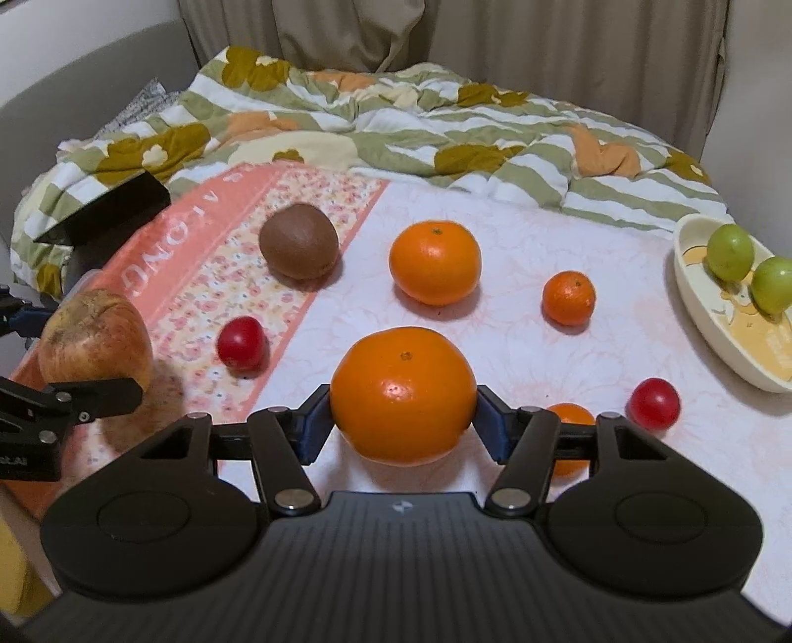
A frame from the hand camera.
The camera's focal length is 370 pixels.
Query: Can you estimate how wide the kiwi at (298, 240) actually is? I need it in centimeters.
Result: Best guess: 5.2 cm.
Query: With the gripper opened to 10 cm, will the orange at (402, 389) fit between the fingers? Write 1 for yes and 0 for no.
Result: 1
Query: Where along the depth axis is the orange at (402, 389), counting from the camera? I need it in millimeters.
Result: I'd say 112 mm.
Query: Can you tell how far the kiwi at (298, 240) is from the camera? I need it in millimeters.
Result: 232 mm from the camera.
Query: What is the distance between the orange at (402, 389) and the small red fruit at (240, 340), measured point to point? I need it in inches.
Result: About 4.8 in.
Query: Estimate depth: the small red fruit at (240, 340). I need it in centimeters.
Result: Looks like 19.3 cm.
